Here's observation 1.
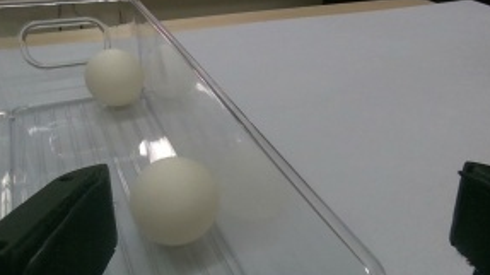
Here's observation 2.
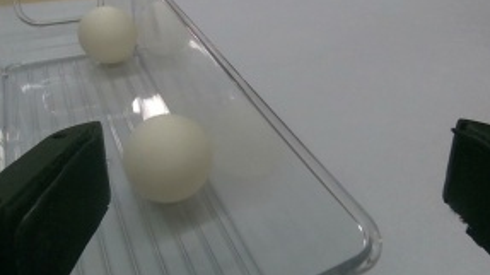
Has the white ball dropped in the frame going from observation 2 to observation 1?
yes
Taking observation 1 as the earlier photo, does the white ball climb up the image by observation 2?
yes
